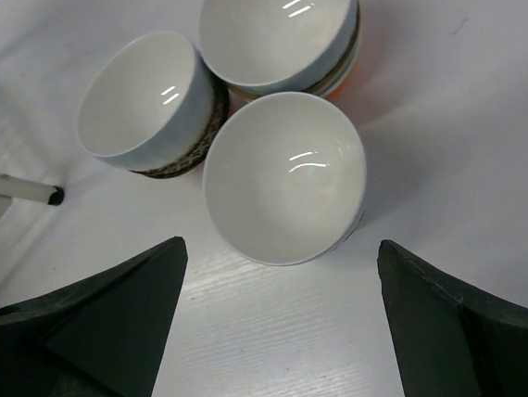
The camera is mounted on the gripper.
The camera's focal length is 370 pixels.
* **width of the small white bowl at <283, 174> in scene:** 11.4 centimeters.
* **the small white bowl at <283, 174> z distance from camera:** 29.6 centimeters.
